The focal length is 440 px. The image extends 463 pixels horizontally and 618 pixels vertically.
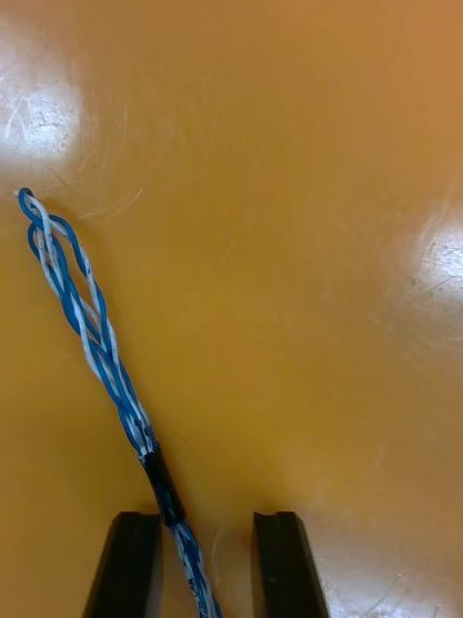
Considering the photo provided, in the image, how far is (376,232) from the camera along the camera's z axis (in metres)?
0.094

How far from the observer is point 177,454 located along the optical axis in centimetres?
10.1

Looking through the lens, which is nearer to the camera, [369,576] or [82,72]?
[82,72]

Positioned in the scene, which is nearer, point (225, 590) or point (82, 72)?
point (82, 72)

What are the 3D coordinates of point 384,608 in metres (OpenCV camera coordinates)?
(0.039, 0.076, 0.112)

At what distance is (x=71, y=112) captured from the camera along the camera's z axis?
87 millimetres

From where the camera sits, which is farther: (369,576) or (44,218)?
(369,576)

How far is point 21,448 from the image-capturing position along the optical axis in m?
0.100

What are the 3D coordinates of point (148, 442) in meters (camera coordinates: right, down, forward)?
(-0.019, 0.030, 0.098)

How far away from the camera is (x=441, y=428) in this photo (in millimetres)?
103

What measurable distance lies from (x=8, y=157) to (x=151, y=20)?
0.131 ft

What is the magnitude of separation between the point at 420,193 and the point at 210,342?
5.4 centimetres

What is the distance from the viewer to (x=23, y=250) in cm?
9.2

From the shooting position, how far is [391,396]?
10.1 cm

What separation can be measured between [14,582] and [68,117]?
11.2 centimetres

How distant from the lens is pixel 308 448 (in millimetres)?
103

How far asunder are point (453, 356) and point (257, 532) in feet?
0.193

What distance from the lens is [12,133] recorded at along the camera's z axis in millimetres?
88

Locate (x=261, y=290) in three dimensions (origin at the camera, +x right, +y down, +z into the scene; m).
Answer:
(0.006, -0.004, 0.095)

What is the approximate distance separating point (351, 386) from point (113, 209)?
0.213 feet
